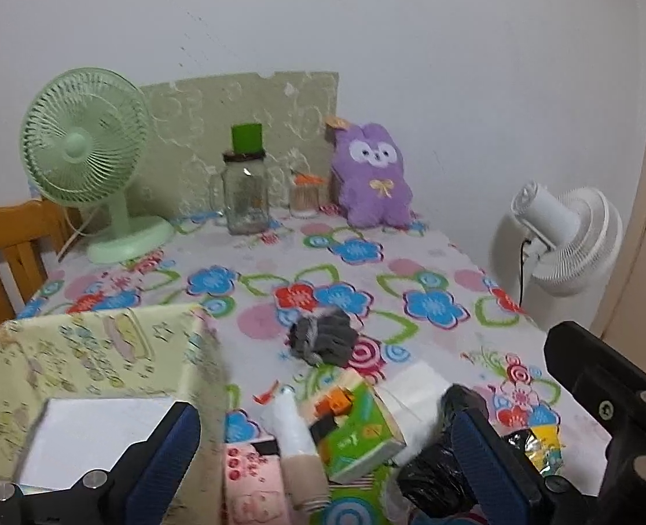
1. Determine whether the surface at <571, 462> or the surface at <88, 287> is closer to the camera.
The surface at <571, 462>.
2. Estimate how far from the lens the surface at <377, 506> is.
Around 7.8 inches.
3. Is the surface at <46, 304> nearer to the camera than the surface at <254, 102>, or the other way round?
The surface at <46, 304>.
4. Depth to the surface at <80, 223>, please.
Around 25.8 inches.
